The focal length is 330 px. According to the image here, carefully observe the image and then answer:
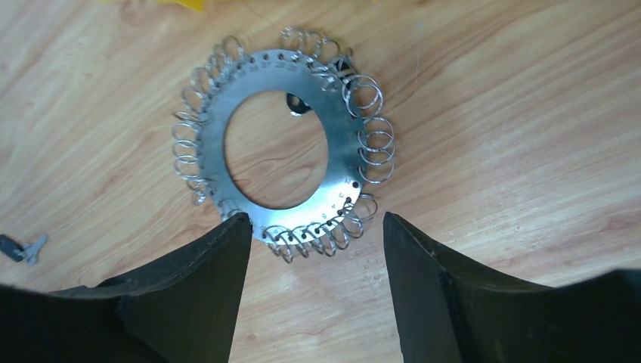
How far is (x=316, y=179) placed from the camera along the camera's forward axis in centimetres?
23.0

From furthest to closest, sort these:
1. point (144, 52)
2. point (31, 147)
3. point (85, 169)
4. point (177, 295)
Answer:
1. point (31, 147)
2. point (85, 169)
3. point (144, 52)
4. point (177, 295)

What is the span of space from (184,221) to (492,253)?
0.772ft

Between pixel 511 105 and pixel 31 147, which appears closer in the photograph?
pixel 511 105

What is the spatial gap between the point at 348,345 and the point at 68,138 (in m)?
0.32

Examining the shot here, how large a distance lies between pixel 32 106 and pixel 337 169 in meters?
0.33

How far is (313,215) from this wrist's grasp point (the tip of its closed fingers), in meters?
0.08

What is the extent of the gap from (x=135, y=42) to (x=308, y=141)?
17.4 centimetres

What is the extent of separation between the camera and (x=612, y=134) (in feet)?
0.55

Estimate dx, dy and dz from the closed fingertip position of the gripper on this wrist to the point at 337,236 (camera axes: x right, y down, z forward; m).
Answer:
(0.020, 0.022, 0.082)

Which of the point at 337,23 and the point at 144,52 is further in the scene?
the point at 144,52

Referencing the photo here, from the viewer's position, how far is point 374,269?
225 mm

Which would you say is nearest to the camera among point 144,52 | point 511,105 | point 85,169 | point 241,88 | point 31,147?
point 511,105

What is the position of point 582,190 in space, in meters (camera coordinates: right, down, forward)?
(0.146, 0.006, 0.176)

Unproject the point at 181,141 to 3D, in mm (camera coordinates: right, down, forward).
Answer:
(-111, -31, 262)

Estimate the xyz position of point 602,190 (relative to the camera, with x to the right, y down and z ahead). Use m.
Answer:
(0.154, 0.006, 0.173)

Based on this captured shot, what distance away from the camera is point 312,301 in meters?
0.25

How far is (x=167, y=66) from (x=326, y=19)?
0.14 metres

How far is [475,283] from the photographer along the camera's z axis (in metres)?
0.07

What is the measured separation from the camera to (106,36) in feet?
0.91

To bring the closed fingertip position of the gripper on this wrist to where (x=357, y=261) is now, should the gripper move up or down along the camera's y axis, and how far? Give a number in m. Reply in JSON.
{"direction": "down", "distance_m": 0.039}

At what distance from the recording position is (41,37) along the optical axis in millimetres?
305

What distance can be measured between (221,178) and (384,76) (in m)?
0.14

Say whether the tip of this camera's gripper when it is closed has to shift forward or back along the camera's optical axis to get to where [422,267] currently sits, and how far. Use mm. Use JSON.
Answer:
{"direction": "back", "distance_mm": 60}

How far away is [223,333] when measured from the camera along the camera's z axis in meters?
0.11

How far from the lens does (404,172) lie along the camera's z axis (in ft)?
0.68

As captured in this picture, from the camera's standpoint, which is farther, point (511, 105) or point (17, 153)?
point (17, 153)
